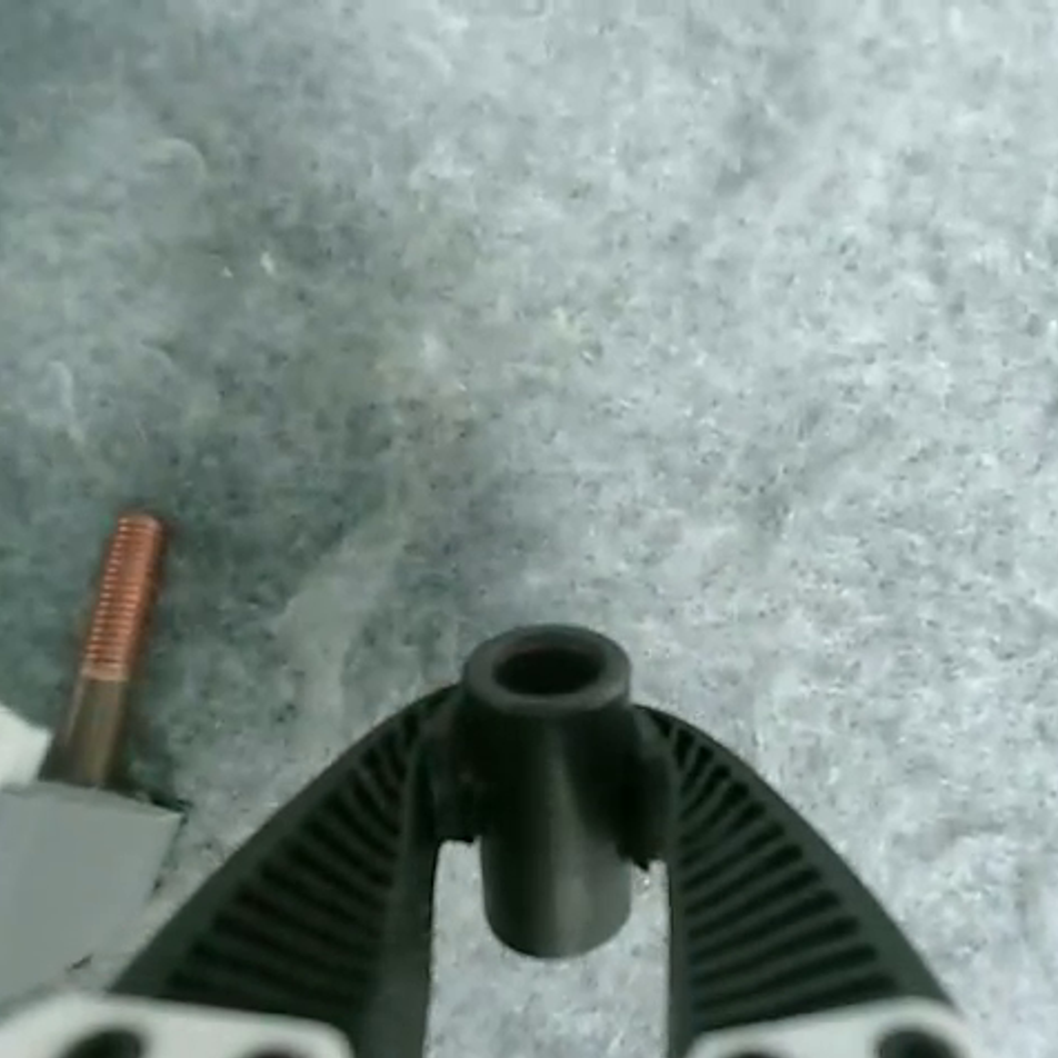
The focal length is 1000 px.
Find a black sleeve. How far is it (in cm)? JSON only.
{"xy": [547, 781], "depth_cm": 11.1}
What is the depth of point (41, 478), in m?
0.177
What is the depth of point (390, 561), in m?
0.180
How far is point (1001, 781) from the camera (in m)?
0.183
